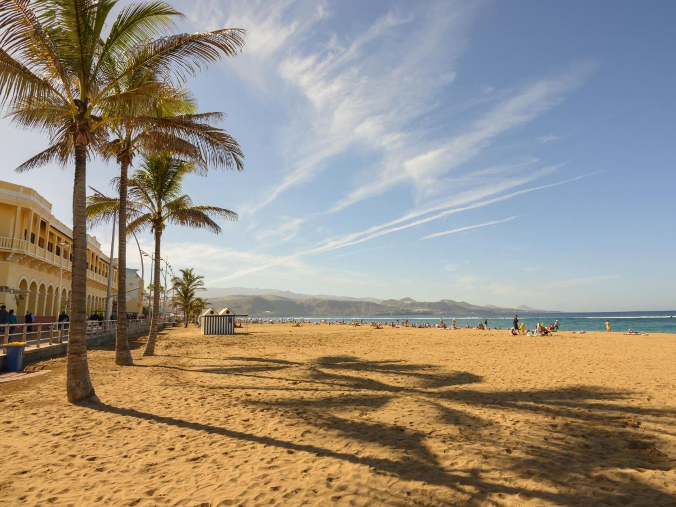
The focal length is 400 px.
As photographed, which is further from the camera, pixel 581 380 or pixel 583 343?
pixel 583 343

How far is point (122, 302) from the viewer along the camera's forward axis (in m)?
12.9

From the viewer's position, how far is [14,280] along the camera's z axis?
22.6 meters

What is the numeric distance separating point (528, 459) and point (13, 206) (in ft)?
93.0

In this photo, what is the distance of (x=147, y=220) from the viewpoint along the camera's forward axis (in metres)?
16.4

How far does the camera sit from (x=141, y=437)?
5805 mm

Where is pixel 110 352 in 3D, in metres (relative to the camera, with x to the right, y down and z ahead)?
(-9.31, 4.06, 16.33)

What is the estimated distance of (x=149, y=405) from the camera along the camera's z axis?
7676mm

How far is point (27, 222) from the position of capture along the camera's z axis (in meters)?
23.9

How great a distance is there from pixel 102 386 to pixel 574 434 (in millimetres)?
9682

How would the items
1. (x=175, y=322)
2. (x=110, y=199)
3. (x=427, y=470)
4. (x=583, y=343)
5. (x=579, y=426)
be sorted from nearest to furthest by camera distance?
(x=427, y=470)
(x=579, y=426)
(x=110, y=199)
(x=583, y=343)
(x=175, y=322)

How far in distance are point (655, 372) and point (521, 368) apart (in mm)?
3613

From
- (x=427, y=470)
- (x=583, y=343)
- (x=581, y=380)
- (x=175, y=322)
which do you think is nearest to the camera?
(x=427, y=470)

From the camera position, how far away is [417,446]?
17.7ft

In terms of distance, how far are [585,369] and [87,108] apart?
14.7 metres

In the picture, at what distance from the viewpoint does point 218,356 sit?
15.8m

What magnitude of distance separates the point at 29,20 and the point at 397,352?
15.7 metres

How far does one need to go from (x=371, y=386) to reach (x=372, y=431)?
140 inches

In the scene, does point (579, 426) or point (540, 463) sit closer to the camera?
point (540, 463)

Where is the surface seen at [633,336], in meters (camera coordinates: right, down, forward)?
(22.65, 6.36, 30.57)

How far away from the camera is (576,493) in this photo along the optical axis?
13.3ft

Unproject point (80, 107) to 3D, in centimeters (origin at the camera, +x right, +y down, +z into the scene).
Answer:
(-502, -284, 779)

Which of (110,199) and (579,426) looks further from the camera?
(110,199)
